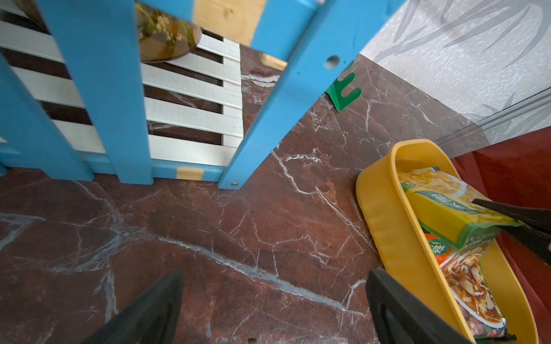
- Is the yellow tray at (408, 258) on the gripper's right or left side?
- Right.
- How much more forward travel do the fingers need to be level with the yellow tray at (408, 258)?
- 76 mm along the approach axis.
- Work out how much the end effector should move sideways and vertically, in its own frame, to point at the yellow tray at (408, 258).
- It's 138 mm to the right and 76 mm down in the gripper's frame.
